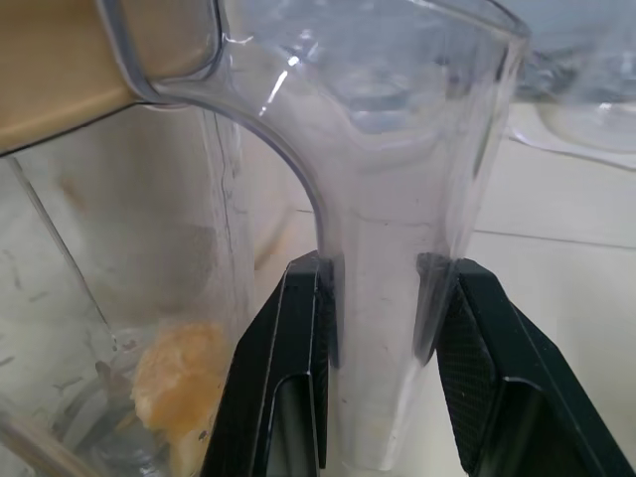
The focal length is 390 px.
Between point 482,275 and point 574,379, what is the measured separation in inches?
0.90

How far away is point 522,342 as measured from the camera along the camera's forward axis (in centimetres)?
6.4

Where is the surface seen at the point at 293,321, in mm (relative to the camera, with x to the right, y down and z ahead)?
(-3, 14, 67)

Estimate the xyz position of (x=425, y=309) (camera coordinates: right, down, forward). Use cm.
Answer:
(2.2, 1.4, 7.5)

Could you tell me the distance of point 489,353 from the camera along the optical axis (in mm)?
62

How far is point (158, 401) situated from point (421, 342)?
9.3cm

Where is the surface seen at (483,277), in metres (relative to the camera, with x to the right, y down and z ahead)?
(0.033, 0.008, 0.076)

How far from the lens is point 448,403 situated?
0.076 metres

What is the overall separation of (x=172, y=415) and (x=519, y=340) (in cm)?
11.1

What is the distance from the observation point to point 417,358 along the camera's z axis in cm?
8.3

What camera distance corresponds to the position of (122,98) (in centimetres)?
6.3

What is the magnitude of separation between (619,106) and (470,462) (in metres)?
0.493

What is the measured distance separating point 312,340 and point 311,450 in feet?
0.065

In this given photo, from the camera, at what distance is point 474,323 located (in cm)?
6.7

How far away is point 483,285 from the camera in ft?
0.242

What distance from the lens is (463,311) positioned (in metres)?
0.070

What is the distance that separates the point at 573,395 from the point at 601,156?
14.48 inches

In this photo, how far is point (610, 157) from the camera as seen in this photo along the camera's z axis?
1.116 feet
